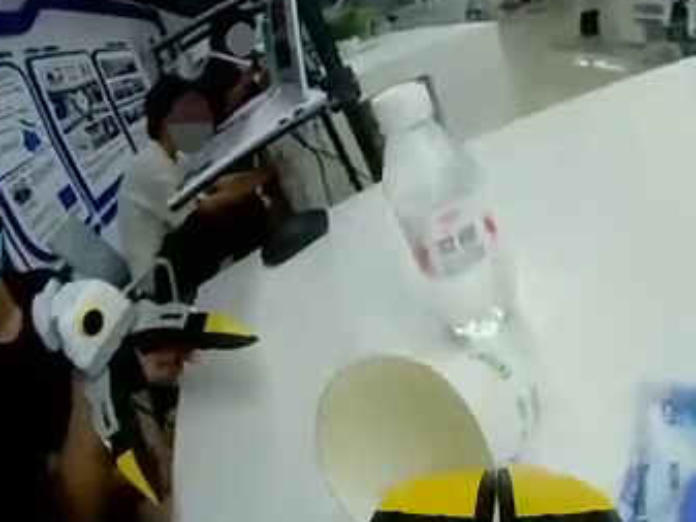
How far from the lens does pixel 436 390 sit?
0.419 ft

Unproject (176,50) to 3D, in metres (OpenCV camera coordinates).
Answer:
(-2.245, -2.413, 4.543)

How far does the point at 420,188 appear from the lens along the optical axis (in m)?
0.239

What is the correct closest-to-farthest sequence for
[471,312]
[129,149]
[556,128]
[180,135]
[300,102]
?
[471,312]
[556,128]
[300,102]
[180,135]
[129,149]

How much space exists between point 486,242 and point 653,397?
0.438 feet

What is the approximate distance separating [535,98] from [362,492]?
9.922ft

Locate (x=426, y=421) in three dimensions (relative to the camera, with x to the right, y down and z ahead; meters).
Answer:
(0.023, 0.051, 0.130)

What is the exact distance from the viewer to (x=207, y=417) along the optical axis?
37.7 cm

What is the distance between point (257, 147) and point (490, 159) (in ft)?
1.030

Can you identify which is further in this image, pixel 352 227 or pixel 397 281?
pixel 352 227

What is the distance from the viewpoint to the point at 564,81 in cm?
270.1

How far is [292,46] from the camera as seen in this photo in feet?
1.946

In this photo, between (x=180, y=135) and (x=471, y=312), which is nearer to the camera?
(x=471, y=312)

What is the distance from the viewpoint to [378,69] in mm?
1829

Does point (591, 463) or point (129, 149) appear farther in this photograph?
point (129, 149)

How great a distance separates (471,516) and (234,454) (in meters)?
0.293

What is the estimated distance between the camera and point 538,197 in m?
0.401

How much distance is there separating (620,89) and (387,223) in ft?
1.405

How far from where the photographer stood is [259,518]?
26.4 centimetres

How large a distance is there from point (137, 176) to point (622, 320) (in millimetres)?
1600

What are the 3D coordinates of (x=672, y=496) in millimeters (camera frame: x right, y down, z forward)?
(140, 112, 138)

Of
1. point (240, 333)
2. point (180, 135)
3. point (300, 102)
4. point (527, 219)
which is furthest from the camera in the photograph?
point (180, 135)

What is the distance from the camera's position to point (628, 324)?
9.32 inches
